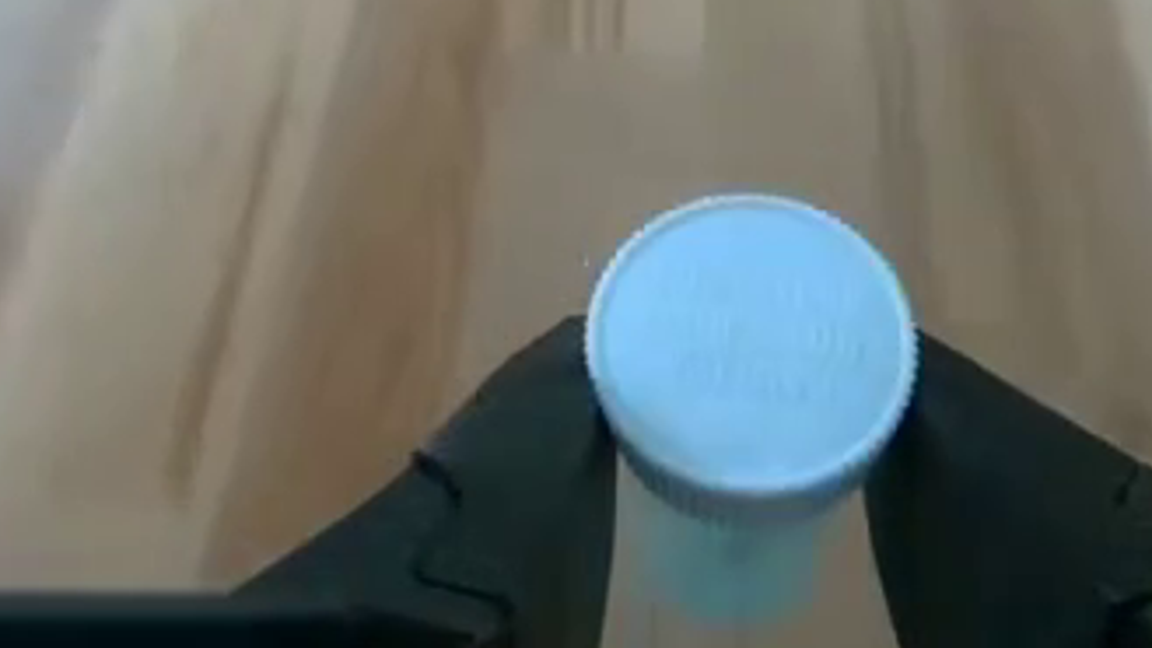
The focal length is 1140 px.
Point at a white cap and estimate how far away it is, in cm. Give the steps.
Position in the image: (751, 341)
Edge pixels: (751, 197), (751, 520)
Size in pixels = 520 - 197 = 323 px
True size ≈ 2.6 cm
Distance from the camera = focal length * true size / size in pixels = 1140 * 2.6 / 323 = 9.2 cm
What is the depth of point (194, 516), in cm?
19.1
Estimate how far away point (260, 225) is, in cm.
22.4
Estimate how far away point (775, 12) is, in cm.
24.6
